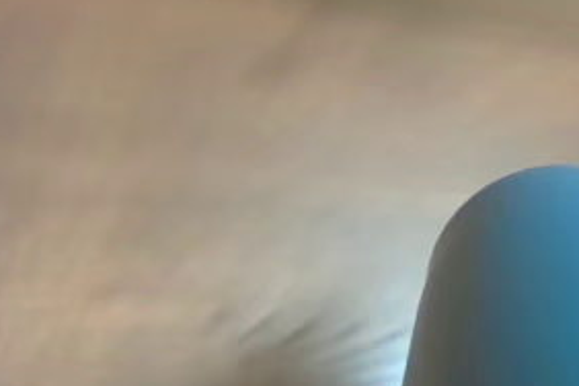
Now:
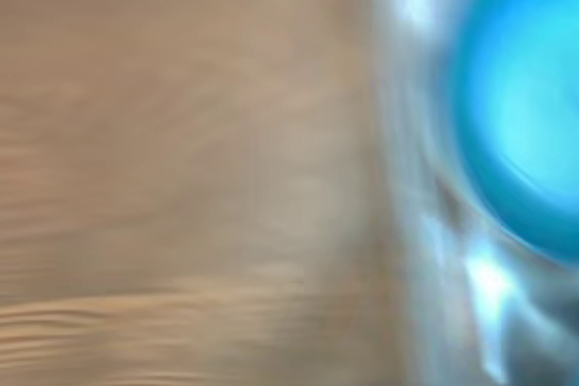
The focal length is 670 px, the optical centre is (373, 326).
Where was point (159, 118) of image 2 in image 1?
[344, 358]
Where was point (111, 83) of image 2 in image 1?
[313, 322]
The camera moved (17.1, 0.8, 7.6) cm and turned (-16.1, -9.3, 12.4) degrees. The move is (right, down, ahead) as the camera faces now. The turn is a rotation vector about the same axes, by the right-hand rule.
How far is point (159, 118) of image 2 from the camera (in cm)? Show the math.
Same point in image 1: (344, 358)
Lens distortion: small
Corrected for the turn = (344, 358) rotated by (16.1, 9.3, -12.4) degrees = (441, 161)
Disparity in x = 441 − 159 = 282 px
Pixels from centre = 441 − 373 = 68 px
Depth = (focal length × move right − pixels from centre × move ahead) / disparity = (670 × 17.1 − 68 × 7.6) / 282 = (11457 − 516.8) / 282 = 10940.2 / 282 = 38.8 cm
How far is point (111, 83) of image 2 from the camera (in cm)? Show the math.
Same point in image 1: (313, 322)
Lens distortion: small
Corrected for the turn = (313, 322) rotated by (16.1, 9.3, -12.4) degrees = (401, 131)
Disparity in x = 401 − 111 = 290 px
Pixels from centre = 401 − 373 = 28 px
Depth = (focal length × move right − pixels from centre × move ahead) / disparity = (670 × 17.1 − 28 × 7.6) / 290 = (11457 − 212.8) / 290 = 11244.2 / 290 = 38.8 cm
